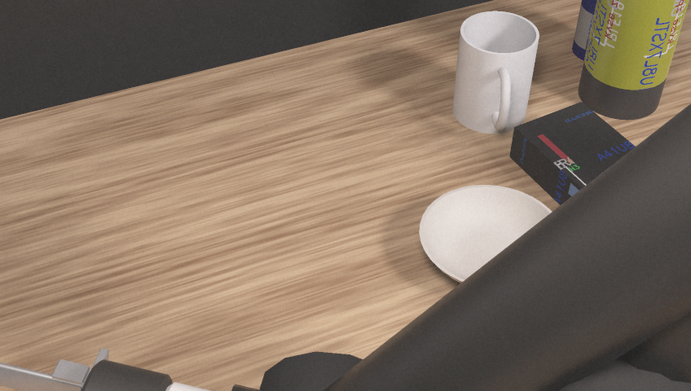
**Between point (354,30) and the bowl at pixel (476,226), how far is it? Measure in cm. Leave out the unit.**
43

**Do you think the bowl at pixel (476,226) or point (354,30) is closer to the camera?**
bowl at pixel (476,226)

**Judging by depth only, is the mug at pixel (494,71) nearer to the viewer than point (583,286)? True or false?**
false

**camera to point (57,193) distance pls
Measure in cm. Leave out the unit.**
92

